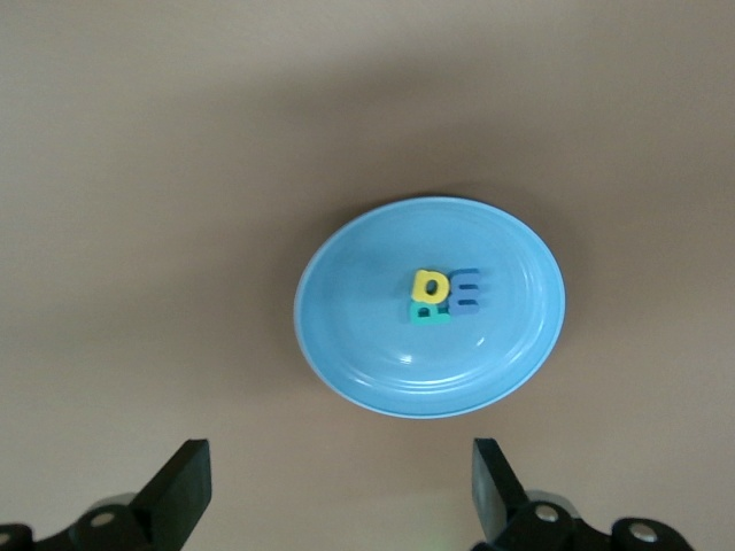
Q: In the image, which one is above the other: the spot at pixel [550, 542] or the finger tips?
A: the finger tips
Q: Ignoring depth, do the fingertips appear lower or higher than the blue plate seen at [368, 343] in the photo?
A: lower
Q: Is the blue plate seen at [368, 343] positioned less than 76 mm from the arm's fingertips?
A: no
